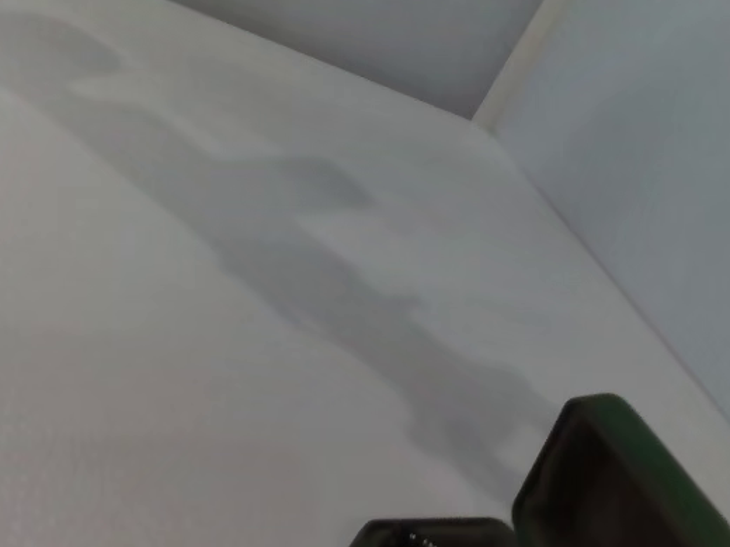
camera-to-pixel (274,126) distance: 47.6 centimeters
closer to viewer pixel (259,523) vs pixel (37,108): Pixel (259,523)
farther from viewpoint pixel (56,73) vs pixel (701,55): Pixel (701,55)
